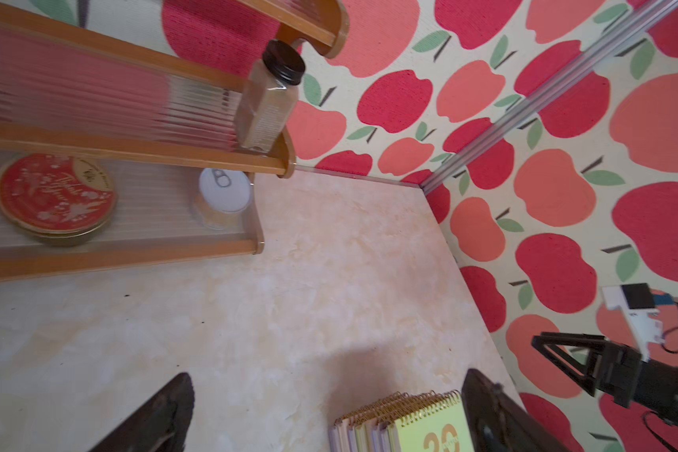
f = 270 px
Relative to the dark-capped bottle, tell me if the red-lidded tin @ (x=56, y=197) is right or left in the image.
left
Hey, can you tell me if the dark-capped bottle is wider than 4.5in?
no
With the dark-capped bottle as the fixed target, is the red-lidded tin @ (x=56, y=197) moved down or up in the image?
up
